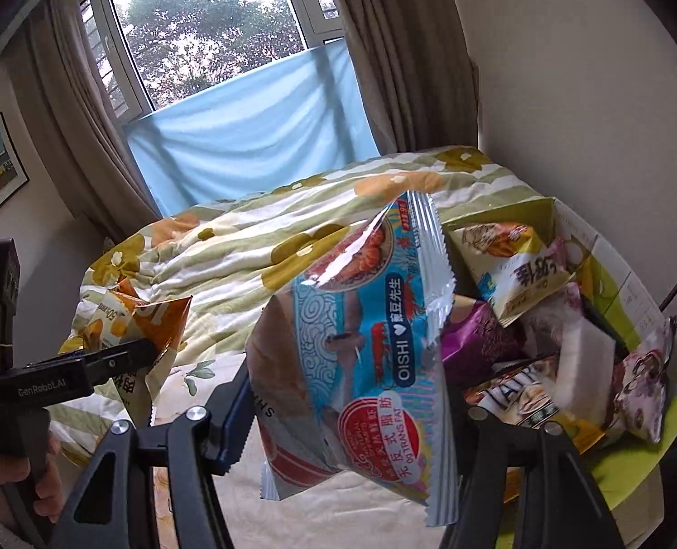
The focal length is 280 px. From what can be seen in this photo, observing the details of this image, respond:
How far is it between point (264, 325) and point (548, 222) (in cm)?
37.1

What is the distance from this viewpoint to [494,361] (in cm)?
23.0

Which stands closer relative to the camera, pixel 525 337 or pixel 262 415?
pixel 262 415

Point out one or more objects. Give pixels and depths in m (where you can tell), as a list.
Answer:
- snack box (623,305)
- shrimp-chip bag (360,364): 0.079 m

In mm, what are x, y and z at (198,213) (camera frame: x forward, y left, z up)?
(1157, 646, 290)

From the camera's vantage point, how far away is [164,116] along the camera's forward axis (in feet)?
3.45

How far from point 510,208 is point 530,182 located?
0.91 metres

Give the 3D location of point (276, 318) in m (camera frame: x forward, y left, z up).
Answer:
(0.093, 0.021, -0.015)

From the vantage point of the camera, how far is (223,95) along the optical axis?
108.1 centimetres

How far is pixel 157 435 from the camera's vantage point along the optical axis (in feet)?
0.20

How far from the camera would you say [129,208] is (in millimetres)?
1123

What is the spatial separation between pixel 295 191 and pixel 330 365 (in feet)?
3.55

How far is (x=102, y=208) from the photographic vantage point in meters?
1.06

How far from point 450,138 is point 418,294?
1.47 metres

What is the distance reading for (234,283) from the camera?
0.81 meters

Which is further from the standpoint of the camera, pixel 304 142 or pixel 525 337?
pixel 304 142

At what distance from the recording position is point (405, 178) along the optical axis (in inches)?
35.35

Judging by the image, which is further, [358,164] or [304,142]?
[304,142]
